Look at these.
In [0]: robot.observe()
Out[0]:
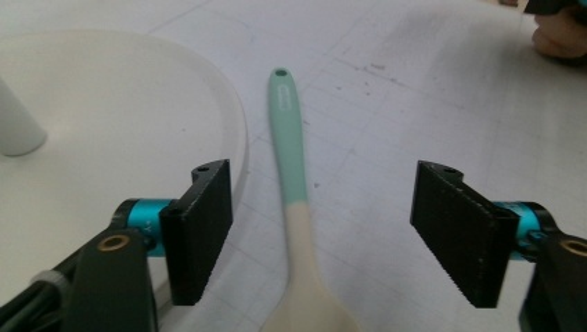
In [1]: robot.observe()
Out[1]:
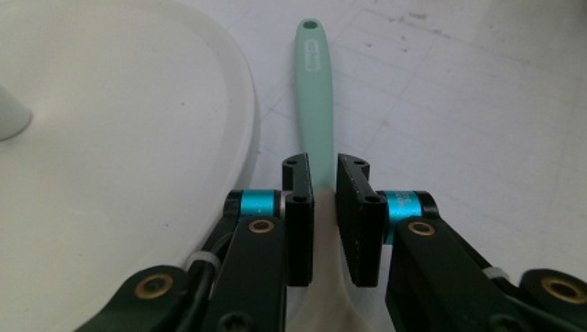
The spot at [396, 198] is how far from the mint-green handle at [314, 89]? 2.8 inches.
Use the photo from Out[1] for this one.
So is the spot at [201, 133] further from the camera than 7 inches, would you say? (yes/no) No.
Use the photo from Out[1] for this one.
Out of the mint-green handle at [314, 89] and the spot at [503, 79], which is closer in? The mint-green handle at [314, 89].
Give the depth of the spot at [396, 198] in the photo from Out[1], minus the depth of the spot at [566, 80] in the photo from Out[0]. -5.9 inches.
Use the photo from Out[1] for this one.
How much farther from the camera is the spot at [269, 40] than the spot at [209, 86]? 1.4 inches.
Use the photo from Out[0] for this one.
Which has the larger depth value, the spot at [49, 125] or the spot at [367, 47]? The spot at [367, 47].
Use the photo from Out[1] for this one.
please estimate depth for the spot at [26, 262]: 3.8 inches.
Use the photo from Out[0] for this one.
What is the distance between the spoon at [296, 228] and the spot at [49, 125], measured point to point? 5.2 inches.
